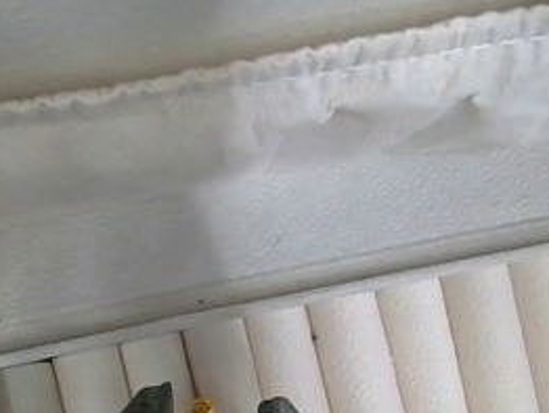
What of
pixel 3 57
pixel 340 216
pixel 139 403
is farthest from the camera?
pixel 340 216

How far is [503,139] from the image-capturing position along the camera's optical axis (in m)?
0.142

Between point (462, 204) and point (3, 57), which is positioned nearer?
point (3, 57)

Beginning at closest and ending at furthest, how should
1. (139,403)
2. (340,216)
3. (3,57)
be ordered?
(3,57) → (139,403) → (340,216)

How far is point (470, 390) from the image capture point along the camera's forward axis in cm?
17.0

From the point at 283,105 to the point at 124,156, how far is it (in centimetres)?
2.4

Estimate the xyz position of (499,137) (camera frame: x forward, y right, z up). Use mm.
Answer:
(141, 37, 11)

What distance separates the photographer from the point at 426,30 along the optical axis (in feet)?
0.376

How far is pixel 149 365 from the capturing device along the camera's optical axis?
0.161 m

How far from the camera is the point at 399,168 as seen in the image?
161 millimetres

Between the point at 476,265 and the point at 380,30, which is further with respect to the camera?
the point at 476,265

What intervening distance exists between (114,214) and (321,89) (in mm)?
53

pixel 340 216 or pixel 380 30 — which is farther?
pixel 340 216

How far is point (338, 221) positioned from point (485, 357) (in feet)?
0.147

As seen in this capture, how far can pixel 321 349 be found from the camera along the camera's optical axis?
0.167 m

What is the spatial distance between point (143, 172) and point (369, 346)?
0.220ft

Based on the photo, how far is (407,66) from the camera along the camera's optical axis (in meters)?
0.118

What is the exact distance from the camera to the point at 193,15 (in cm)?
10.4

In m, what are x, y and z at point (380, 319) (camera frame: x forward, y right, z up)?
(0.171, 0.022, -0.024)

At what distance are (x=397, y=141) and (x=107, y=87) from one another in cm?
5.5

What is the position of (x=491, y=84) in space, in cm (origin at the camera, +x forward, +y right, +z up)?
(12.5, 3.2, 1.8)

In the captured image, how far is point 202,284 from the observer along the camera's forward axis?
6.00 inches

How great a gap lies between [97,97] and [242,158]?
1.19 inches
